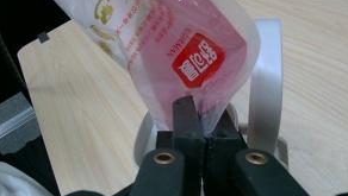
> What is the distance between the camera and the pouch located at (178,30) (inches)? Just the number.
4.4
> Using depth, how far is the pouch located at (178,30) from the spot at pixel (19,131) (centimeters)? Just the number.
146.1
